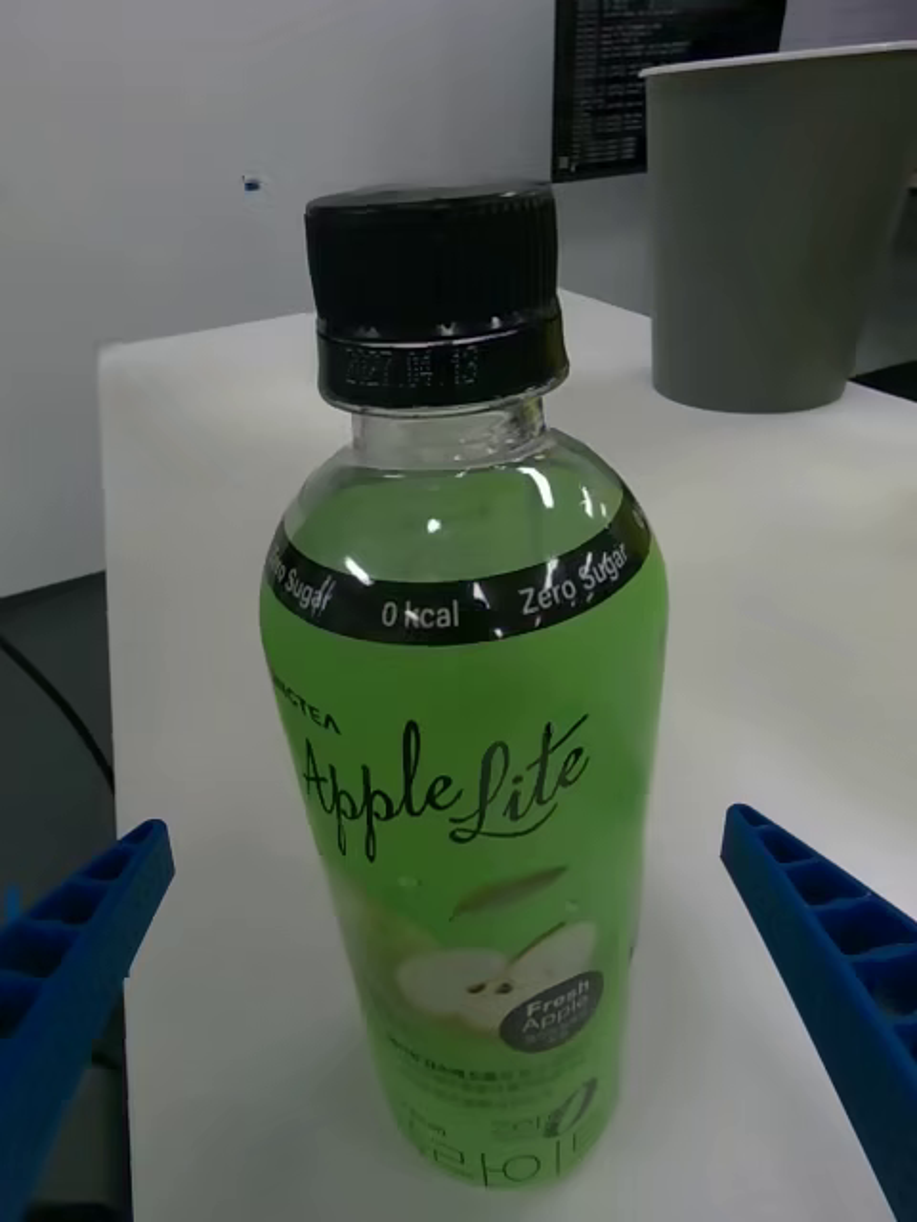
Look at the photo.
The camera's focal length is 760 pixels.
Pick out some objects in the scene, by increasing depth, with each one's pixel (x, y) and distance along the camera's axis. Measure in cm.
green plastic bottle: [463, 610], 9.0 cm
gray cup: [778, 184], 48.4 cm
black monitor: [602, 48], 145.5 cm

